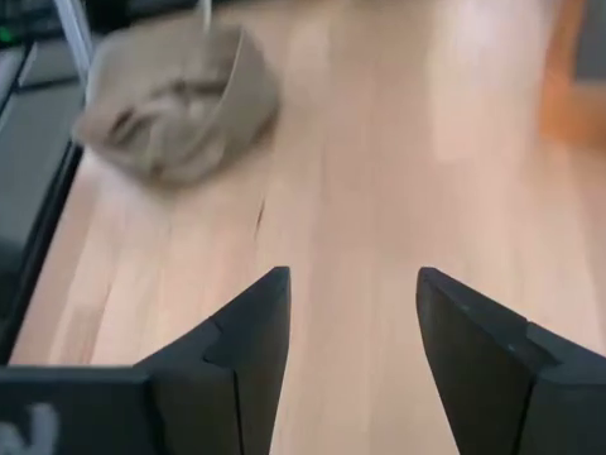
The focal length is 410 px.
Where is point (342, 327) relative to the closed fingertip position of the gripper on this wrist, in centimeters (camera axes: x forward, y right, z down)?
(18.3, 1.5, 5.3)

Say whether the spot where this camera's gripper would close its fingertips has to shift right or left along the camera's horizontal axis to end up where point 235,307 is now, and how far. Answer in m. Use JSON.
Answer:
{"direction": "left", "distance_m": 0.026}

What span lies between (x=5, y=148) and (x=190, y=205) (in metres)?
2.108

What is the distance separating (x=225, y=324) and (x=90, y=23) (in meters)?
0.577

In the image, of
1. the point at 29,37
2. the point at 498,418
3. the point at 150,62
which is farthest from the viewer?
the point at 29,37

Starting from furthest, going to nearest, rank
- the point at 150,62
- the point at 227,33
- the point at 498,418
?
the point at 150,62 → the point at 227,33 → the point at 498,418

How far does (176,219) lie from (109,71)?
203 millimetres

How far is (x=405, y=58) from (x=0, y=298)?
17.41 inches

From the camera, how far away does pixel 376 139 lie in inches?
13.73

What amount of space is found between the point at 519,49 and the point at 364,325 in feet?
0.875

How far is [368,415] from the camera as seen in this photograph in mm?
263

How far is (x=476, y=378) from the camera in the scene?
0.242ft

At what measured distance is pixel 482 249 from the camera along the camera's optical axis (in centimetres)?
28.4

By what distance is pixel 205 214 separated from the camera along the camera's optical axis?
37.3cm

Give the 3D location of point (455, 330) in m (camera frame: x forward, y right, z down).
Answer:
(0.082, 0.031, 0.021)

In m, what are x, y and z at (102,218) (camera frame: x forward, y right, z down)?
(0.411, -0.199, -0.010)

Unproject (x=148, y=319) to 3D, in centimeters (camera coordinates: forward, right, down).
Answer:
(34.5, -12.9, 7.6)

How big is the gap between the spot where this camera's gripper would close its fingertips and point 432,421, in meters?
0.187

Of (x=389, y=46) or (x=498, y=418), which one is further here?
(x=389, y=46)

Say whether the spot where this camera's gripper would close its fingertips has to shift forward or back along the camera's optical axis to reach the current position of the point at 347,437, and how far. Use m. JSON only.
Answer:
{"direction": "forward", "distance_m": 0.153}

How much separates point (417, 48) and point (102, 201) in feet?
1.124

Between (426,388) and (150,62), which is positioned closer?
(426,388)

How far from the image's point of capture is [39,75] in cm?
217.2

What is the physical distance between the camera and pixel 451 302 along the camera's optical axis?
83 millimetres

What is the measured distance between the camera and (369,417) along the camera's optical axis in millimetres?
262

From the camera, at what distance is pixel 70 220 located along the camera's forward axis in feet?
1.392

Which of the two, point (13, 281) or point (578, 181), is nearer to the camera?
point (578, 181)
